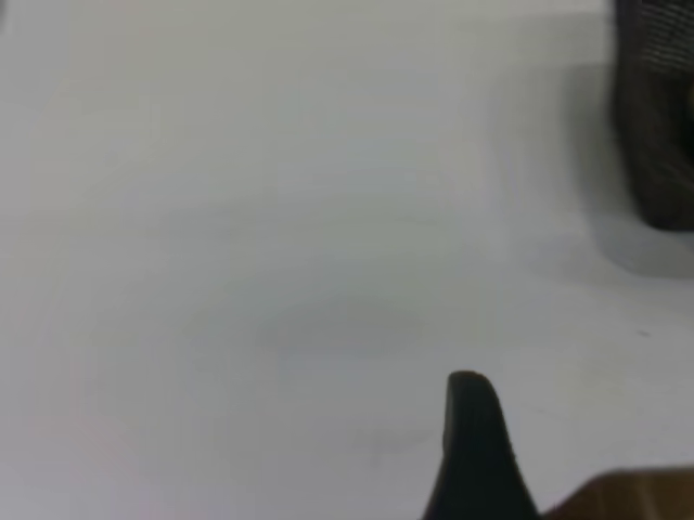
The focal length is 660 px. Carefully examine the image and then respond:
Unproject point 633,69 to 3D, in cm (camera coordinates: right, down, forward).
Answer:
(18.8, -13.4, 45.3)

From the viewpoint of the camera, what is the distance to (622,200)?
1.671 ft

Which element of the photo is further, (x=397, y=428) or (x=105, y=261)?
(x=105, y=261)

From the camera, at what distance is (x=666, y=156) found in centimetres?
41.4

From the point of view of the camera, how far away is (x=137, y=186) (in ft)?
1.67

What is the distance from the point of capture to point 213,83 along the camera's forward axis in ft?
1.83

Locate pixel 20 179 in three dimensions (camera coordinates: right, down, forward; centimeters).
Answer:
(-25.5, -6.8, 51.2)

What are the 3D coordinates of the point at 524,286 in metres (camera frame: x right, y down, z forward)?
(0.121, 0.013, 0.475)

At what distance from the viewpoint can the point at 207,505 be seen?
0.41 m

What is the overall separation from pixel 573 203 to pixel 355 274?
0.581 feet

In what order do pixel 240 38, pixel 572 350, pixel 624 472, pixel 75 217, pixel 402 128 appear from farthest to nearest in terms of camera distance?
pixel 240 38 → pixel 402 128 → pixel 75 217 → pixel 572 350 → pixel 624 472

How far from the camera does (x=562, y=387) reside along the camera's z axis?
1.448 ft

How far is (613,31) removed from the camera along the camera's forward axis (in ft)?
1.93

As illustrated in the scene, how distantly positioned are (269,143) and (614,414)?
0.32 m

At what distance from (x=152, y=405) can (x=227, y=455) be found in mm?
60

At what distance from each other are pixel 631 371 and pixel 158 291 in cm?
32.8

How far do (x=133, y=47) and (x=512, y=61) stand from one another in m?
0.32

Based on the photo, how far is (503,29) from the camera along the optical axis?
0.59 metres

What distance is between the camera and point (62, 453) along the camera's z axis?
1.373 ft

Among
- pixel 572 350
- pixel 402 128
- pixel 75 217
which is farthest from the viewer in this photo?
pixel 402 128

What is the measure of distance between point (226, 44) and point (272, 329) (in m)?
0.27

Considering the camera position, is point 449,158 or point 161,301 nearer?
point 161,301

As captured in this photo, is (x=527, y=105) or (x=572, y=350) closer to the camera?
(x=572, y=350)
